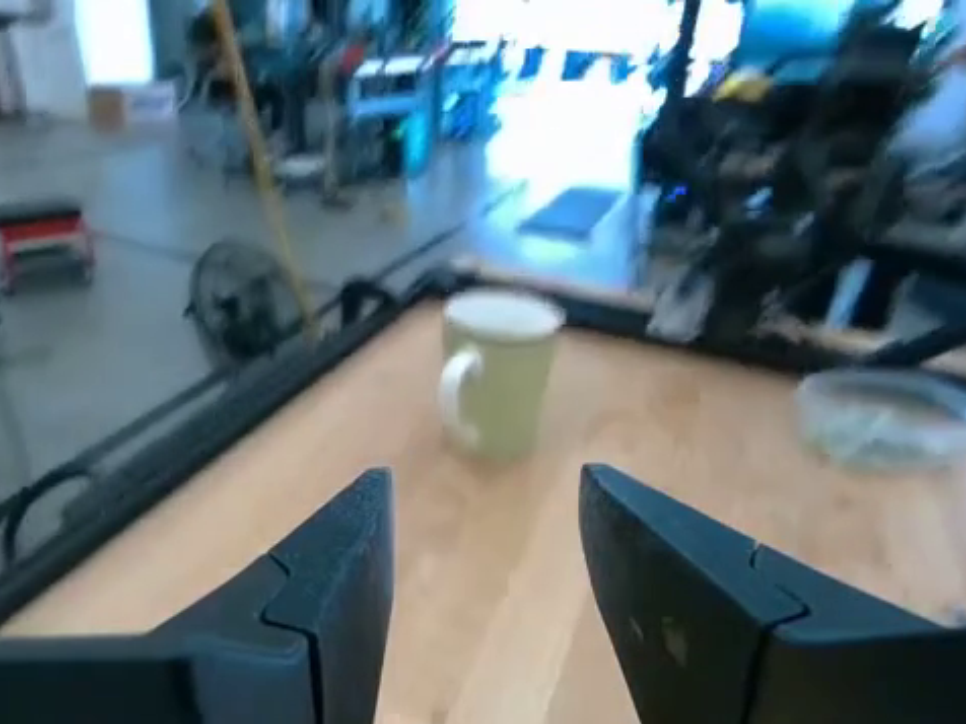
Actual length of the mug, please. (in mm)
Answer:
around 137 millimetres
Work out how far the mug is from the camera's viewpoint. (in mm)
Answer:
around 505 millimetres
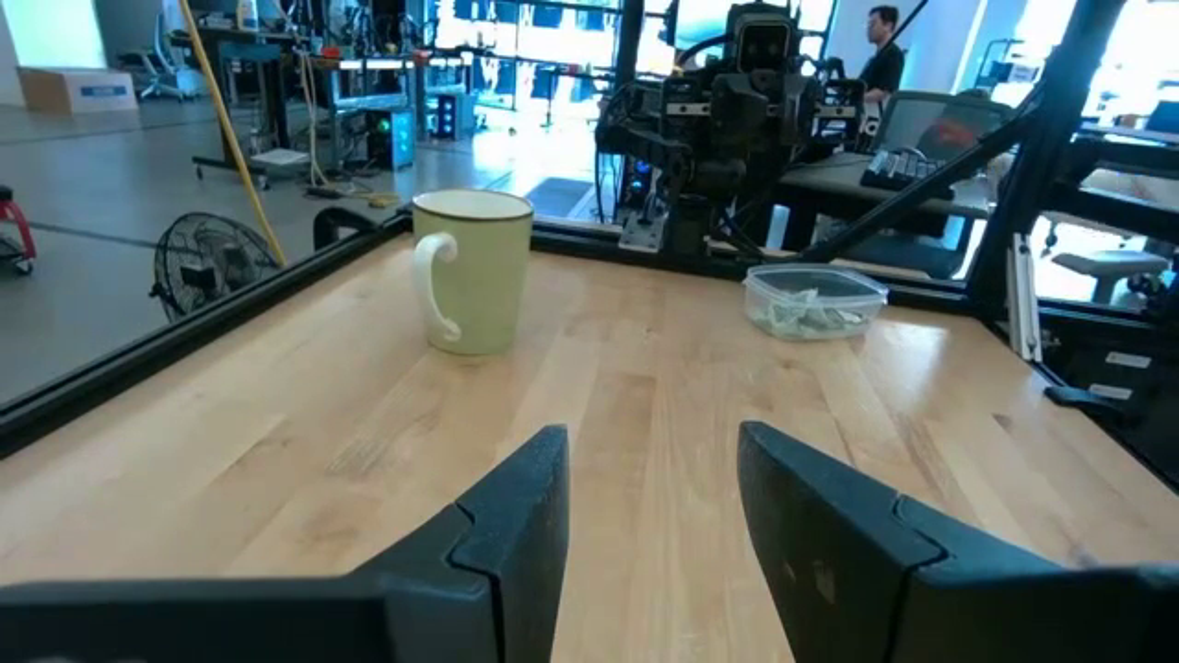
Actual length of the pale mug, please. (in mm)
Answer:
around 136 millimetres
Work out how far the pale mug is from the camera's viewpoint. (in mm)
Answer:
around 434 millimetres
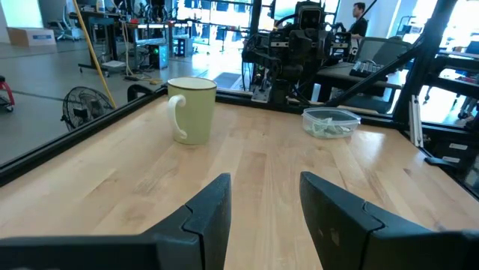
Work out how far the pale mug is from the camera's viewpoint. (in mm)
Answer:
around 434 millimetres
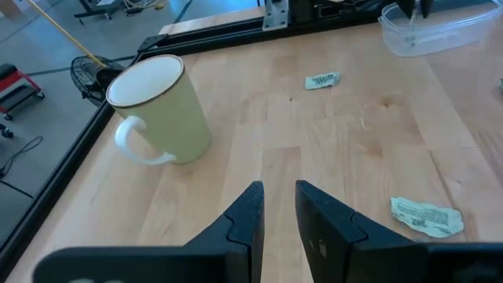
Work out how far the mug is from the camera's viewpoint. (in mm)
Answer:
around 273 millimetres
